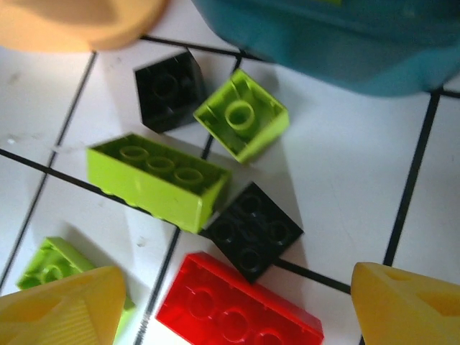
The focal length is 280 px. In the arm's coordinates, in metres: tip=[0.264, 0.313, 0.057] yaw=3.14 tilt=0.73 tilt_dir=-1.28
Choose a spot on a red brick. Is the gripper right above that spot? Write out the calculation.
Red brick: pixel (238, 305)
Spot straight below the gripper: (251, 271)
Offset right in the image ~ -0.007 m
Offset up in the image ~ -0.015 m
Image right, in the arm's axes = (cos(yaw), sin(yaw)) = (cos(3.14), sin(3.14)) = (-1.000, 0.002)
Image up, in the arm's axes = (-sin(yaw), cos(yaw)) = (-0.002, -1.000)
Move = offset right * image right + offset up * image up = -0.007 * (-1.000, 0.002) + (-0.015) * (-0.002, -1.000) = (0.007, 0.015) m
New position = tip + move = (0.264, 0.313) + (0.007, 0.015) = (0.271, 0.328) m
Length of the move = sqrt(0.007**2 + 0.015**2) = 0.017 m
Lined up (within 0.02 m)? 0.017 < 0.02, so yes
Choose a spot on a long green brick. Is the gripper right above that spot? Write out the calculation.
Long green brick: pixel (158, 180)
Spot straight below the gripper: (251, 271)
Offset right in the image ~ -0.036 m
Offset up in the image ~ 0.038 m
Image right, in the arm's axes = (cos(yaw), sin(yaw)) = (cos(3.14), sin(3.14)) = (-1.000, 0.002)
Image up, in the arm's axes = (-sin(yaw), cos(yaw)) = (-0.002, -1.000)
Move = offset right * image right + offset up * image up = -0.036 * (-1.000, 0.002) + 0.038 * (-0.002, -1.000) = (0.036, -0.038) m
New position = tip + move = (0.264, 0.313) + (0.036, -0.038) = (0.300, 0.275) m
Length of the move = sqrt(0.036**2 + (-0.038)**2) = 0.052 m
Lined up (within 0.02 m)? 0.052 >= 0.02, so no
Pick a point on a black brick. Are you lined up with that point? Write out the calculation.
Black brick: pixel (252, 230)
Spot straight below the gripper: (251, 271)
Offset right in the image ~ 0.001 m
Offset up in the image ~ 0.017 m
Image right, in the arm's axes = (cos(yaw), sin(yaw)) = (cos(3.14), sin(3.14)) = (-1.000, 0.002)
Image up, in the arm's axes = (-sin(yaw), cos(yaw)) = (-0.002, -1.000)
Move = offset right * image right + offset up * image up = 0.001 * (-1.000, 0.002) + 0.017 * (-0.002, -1.000) = (-0.001, -0.017) m
New position = tip + move = (0.264, 0.313) + (-0.001, -0.017) = (0.263, 0.296) m
Length of the move = sqrt((-0.001)**2 + (-0.017)**2) = 0.017 m
Lined up (within 0.02 m)? 0.017 < 0.02, so yes
